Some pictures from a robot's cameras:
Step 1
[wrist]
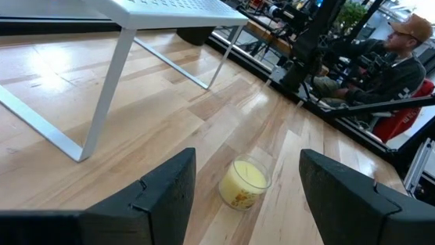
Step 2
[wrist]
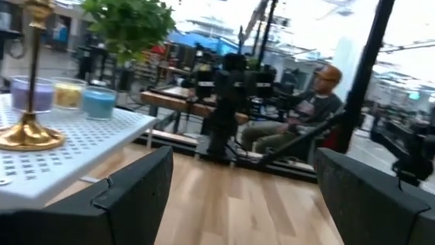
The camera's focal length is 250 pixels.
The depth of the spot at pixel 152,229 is 82 mm.
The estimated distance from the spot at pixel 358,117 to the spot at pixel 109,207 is 892 mm.
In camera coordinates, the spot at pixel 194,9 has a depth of 3943 mm.
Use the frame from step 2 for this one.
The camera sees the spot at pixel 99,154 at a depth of 293 mm.
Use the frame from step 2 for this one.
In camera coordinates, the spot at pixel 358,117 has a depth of 809 mm.
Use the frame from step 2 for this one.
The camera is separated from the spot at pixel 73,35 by 3699 mm.
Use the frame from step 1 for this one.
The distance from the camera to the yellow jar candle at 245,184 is 286 mm.
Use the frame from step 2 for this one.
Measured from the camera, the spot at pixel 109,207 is 62 mm away.
